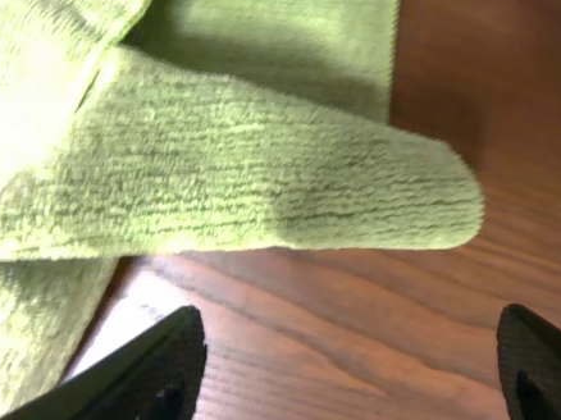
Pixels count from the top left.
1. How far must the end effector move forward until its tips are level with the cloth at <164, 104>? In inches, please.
2.6 inches
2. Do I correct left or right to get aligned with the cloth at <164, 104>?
left
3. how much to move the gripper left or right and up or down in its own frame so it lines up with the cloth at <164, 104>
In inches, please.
2.4 inches to the left; 1.5 inches up
